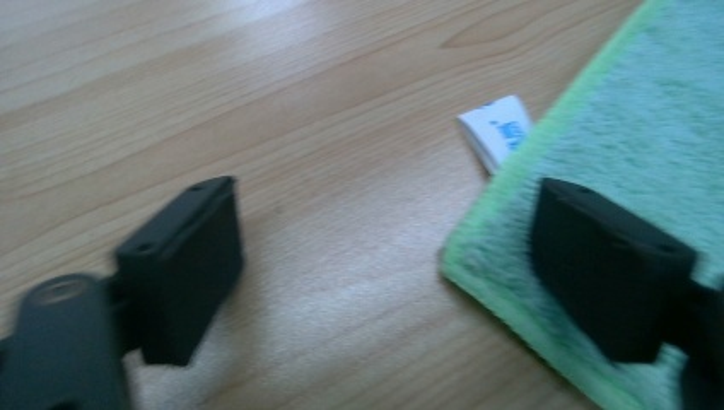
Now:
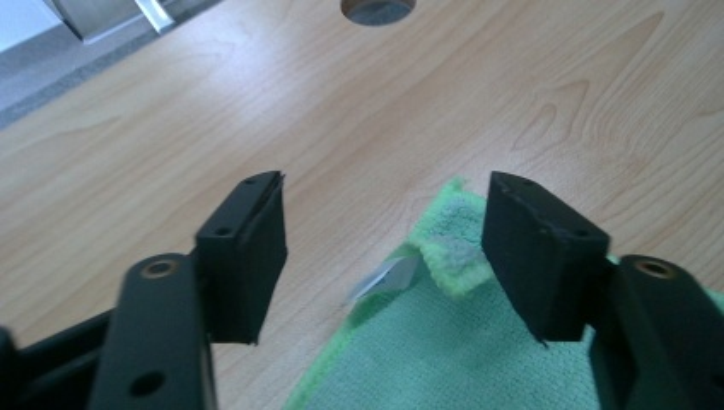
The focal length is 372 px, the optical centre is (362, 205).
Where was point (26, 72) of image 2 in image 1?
out of view
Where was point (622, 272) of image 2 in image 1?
on the gripper
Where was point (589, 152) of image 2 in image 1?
out of view
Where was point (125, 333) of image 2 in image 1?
on the gripper
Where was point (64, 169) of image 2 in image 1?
out of view
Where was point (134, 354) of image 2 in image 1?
on the gripper
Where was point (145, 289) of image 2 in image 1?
on the gripper
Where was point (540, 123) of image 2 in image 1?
out of view
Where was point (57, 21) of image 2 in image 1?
out of view
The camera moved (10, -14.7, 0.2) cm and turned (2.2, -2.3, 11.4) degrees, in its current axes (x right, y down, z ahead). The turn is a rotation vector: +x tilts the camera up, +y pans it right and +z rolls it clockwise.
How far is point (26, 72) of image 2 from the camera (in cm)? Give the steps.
Same point in image 1: out of view, so can't triangulate
Depth by eye ≈ 152.5 cm
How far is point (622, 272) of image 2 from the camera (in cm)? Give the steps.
Same point in image 1: it moves with the camera, so can't triangulate
Depth by eye ≈ 7.1 cm
